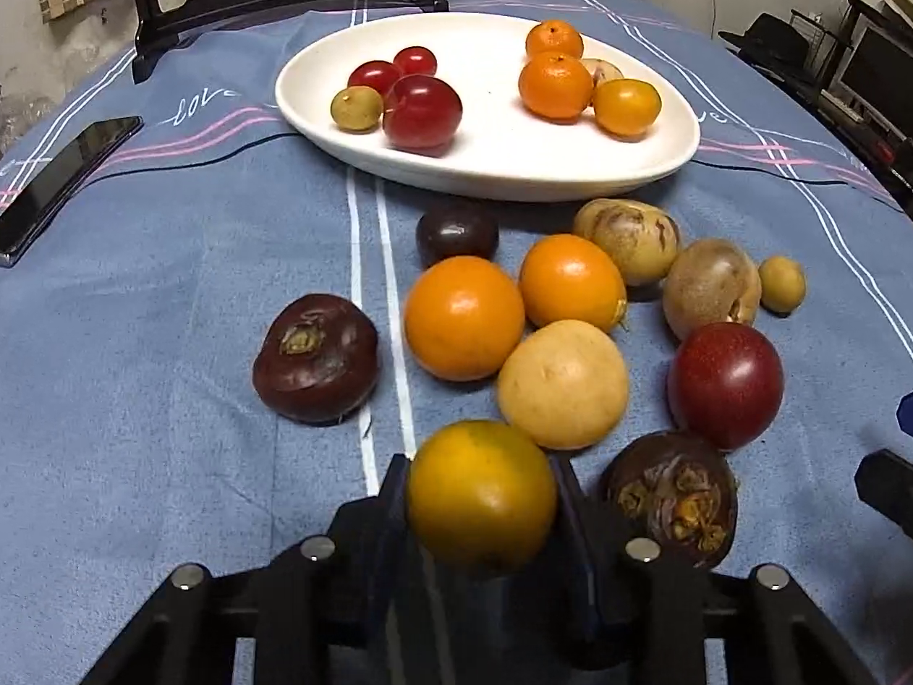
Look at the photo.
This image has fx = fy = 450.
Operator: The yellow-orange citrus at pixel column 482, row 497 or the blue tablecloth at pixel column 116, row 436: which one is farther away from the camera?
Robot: The blue tablecloth
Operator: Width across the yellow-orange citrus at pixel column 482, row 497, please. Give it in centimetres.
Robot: Roughly 3.5 centimetres
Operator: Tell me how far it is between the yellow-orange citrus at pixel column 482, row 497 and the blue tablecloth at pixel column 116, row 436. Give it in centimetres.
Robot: Roughly 13.1 centimetres
